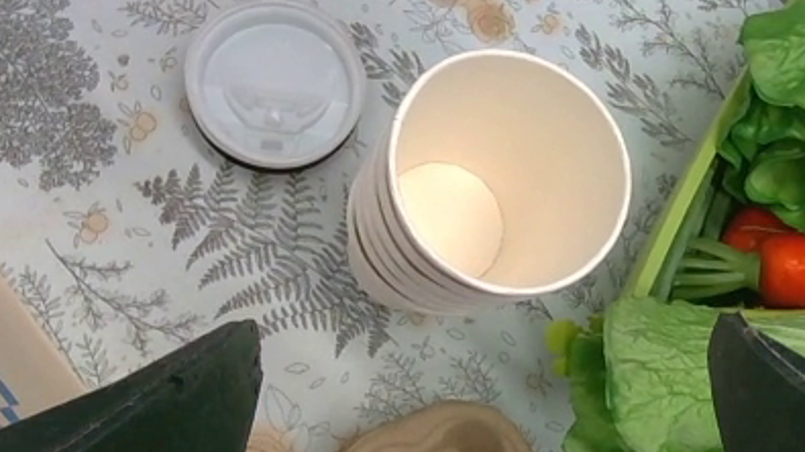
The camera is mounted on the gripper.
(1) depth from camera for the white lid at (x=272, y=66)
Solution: Maybe 0.427 m.
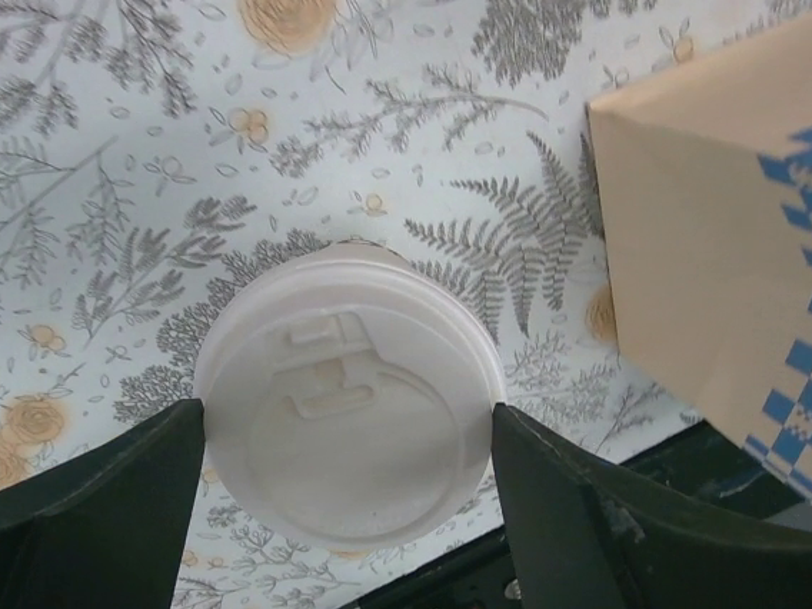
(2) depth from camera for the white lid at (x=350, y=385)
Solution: Maybe 0.145 m.
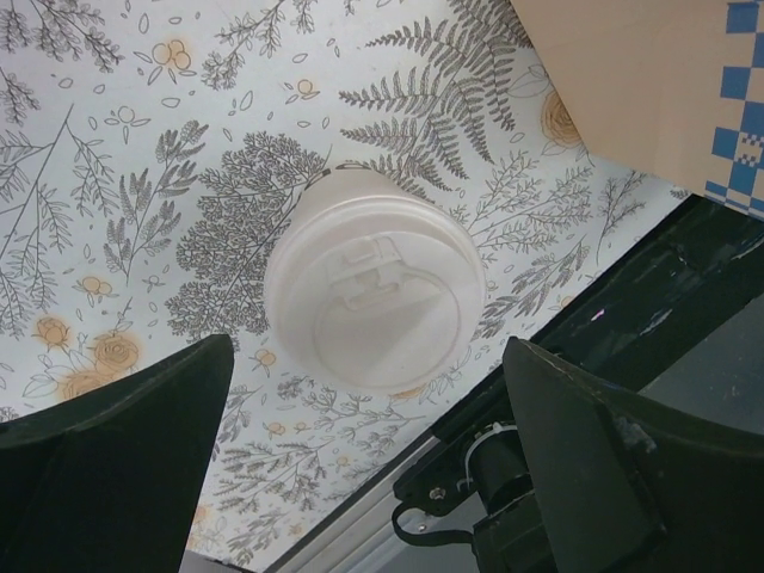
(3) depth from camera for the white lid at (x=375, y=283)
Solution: Maybe 0.170 m.
